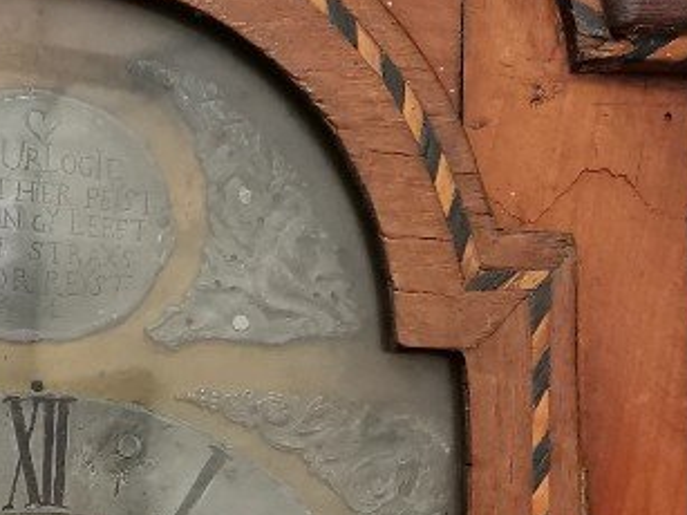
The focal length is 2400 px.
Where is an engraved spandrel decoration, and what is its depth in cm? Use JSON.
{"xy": [251, 231], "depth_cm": 82.2}
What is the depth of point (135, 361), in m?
0.818
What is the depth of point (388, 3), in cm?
81.7
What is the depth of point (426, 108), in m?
0.813
